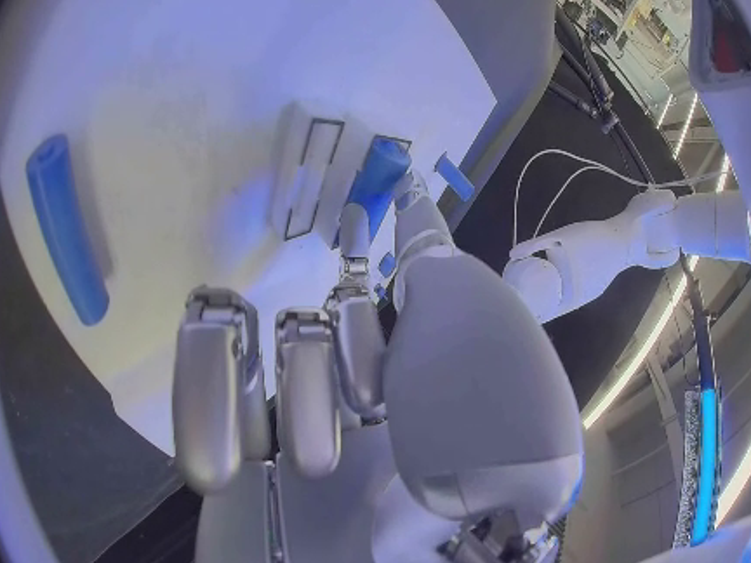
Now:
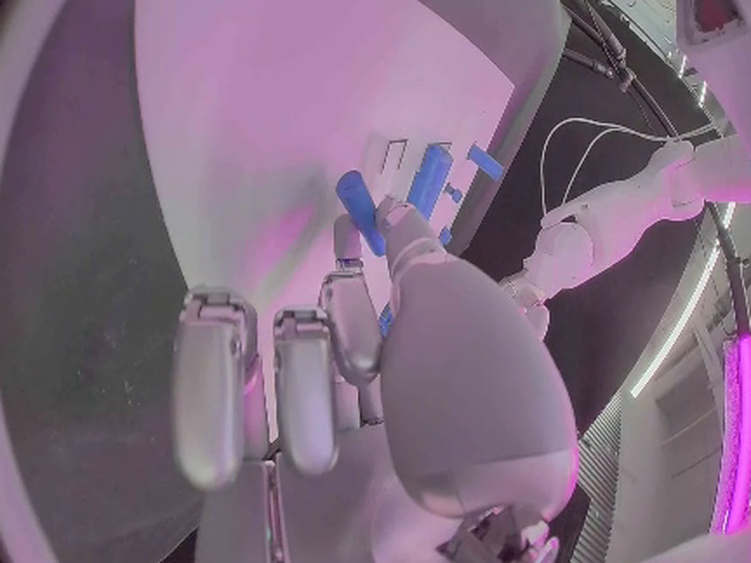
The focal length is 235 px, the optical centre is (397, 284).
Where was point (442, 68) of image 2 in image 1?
[409, 41]
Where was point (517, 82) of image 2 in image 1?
[500, 99]
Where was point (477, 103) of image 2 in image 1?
[452, 105]
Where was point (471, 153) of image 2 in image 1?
[440, 165]
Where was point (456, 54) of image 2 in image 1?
[431, 30]
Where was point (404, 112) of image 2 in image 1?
[346, 85]
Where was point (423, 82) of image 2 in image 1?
[379, 51]
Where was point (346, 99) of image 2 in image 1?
[247, 45]
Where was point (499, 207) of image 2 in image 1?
[467, 231]
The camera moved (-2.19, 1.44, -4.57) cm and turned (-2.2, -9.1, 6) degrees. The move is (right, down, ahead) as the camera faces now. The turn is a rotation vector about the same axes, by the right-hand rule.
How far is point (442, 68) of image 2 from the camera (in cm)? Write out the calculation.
Match in image 1: (409, 41)
Lens distortion: too large to triangulate
Depth ≈ 14.6 cm
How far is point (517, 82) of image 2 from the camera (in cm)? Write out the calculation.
Match in image 1: (500, 99)
Lens distortion: too large to triangulate
Depth ≈ 28.5 cm
